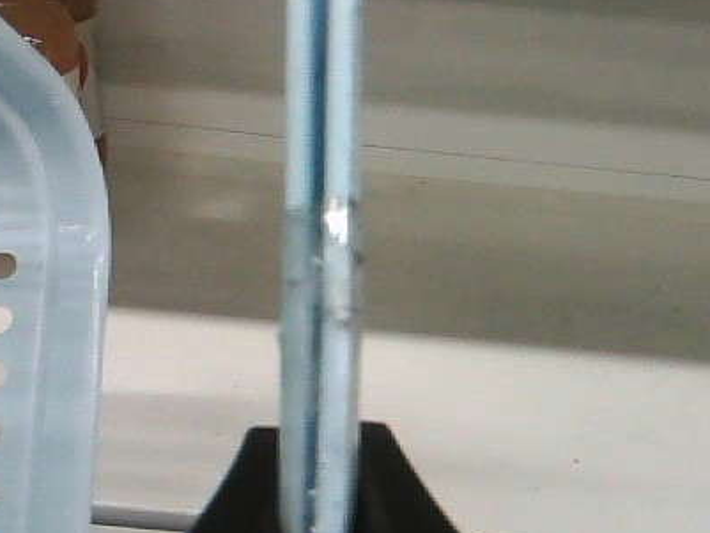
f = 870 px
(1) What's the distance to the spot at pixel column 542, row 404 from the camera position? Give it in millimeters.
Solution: 425
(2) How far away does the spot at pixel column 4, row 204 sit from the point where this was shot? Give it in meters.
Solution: 0.223
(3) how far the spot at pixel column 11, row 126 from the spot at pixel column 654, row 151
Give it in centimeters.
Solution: 51.2
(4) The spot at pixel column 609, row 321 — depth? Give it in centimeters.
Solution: 49.4
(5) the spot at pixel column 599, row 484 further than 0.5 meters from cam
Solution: nope
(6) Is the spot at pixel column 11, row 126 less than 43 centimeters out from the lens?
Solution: yep
